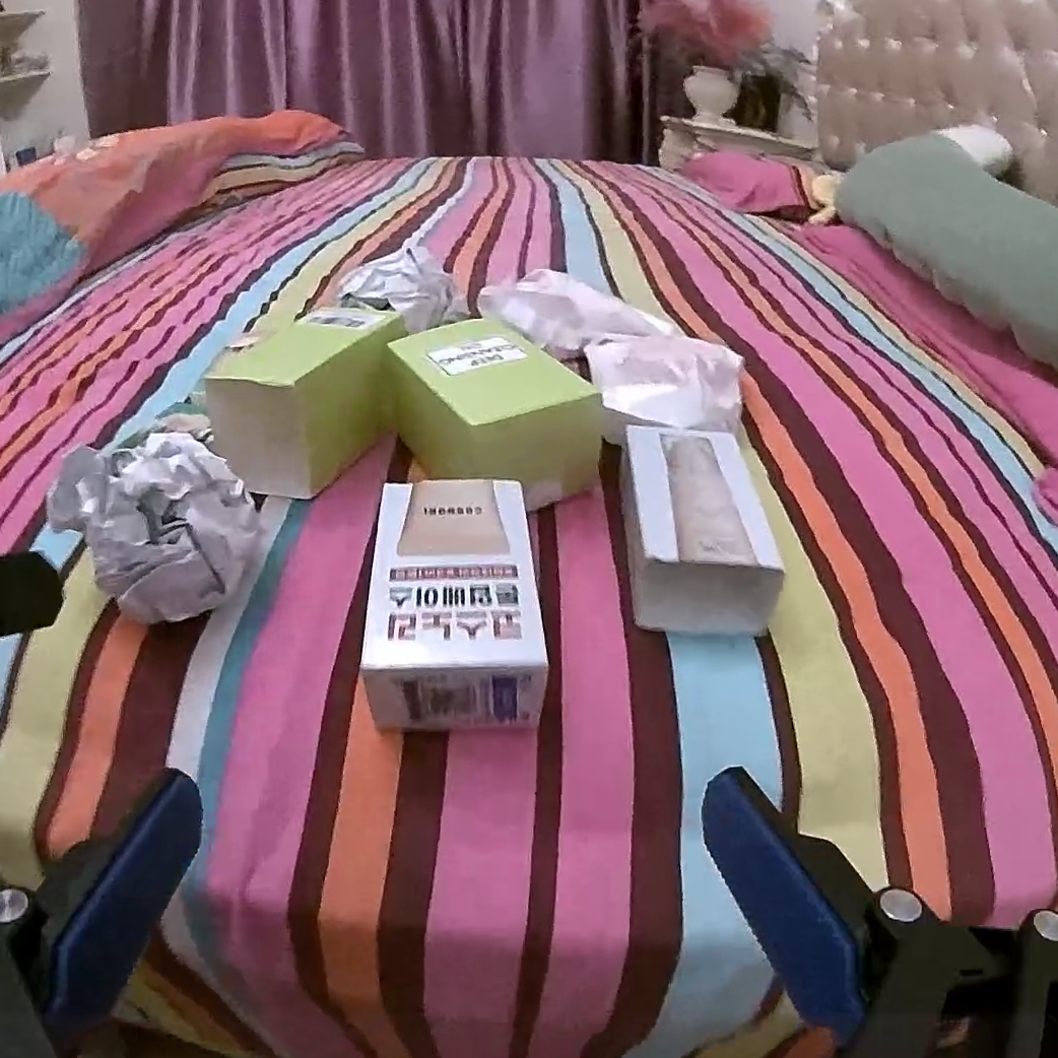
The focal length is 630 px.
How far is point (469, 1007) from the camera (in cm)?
15.3
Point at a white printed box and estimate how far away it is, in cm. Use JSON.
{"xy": [454, 603], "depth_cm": 17.1}
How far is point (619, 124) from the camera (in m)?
2.004
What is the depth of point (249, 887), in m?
0.157
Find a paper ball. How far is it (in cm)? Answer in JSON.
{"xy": [157, 524], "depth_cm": 18.1}
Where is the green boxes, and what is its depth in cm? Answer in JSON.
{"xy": [494, 411], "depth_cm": 21.3}
